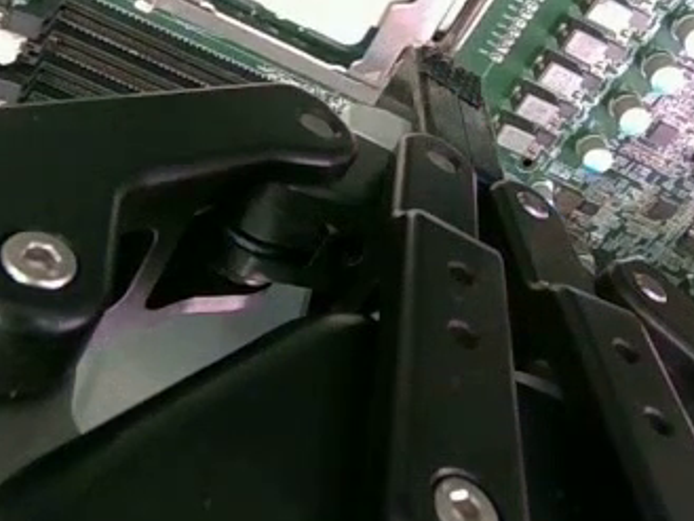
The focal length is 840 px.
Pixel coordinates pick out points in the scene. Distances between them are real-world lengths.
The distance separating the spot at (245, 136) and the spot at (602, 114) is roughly 14 centimetres.
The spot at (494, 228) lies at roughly 12 centimetres from the camera.
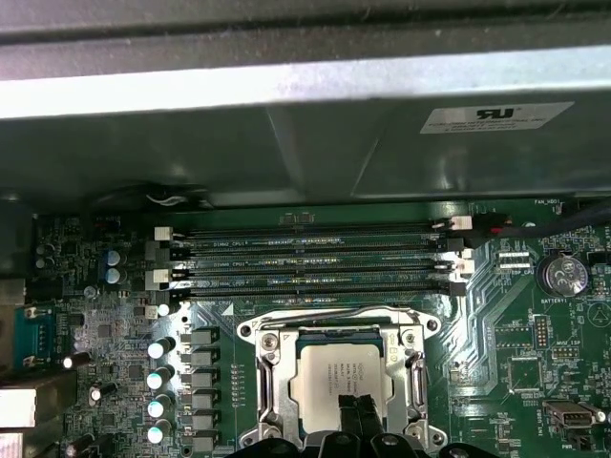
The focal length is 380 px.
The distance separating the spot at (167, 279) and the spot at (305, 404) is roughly 9 centimetres.
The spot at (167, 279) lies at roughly 18 centimetres from the camera.
